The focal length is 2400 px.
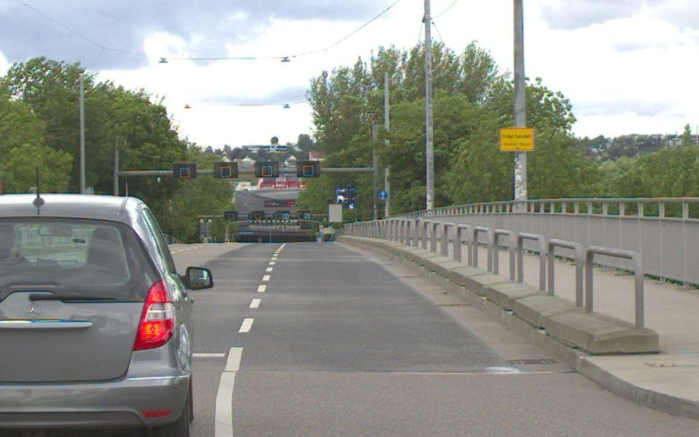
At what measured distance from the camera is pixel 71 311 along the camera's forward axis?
12.8 m

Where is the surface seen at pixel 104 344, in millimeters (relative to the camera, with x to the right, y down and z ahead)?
(-1300, 665, 12761)

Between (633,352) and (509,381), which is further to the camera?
(633,352)

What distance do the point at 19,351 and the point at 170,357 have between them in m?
0.80

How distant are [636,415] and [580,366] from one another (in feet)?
17.5

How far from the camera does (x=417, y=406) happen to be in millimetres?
18087

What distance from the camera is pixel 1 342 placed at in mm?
12681

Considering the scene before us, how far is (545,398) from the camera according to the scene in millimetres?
18892

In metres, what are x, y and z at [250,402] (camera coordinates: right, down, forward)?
(-0.76, 1.40, 18.37)

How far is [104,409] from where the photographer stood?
12.7 metres

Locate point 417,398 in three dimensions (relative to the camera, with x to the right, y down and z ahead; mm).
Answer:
(533, 1393, 18794)

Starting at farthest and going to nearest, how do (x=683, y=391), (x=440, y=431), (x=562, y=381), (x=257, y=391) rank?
(x=562, y=381), (x=257, y=391), (x=683, y=391), (x=440, y=431)

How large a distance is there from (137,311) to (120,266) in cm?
31

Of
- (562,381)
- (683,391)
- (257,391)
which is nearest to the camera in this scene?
(683,391)

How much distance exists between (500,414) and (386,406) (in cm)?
109

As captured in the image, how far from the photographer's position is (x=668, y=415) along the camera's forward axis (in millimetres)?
17413

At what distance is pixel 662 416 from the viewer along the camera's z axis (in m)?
17.5

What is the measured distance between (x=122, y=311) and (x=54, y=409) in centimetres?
64

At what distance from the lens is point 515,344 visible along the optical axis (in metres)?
26.0

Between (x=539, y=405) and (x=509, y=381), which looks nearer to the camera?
(x=539, y=405)

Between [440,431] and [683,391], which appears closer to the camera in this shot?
[440,431]

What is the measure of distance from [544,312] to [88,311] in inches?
629

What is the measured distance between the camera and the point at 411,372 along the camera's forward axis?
2145 cm
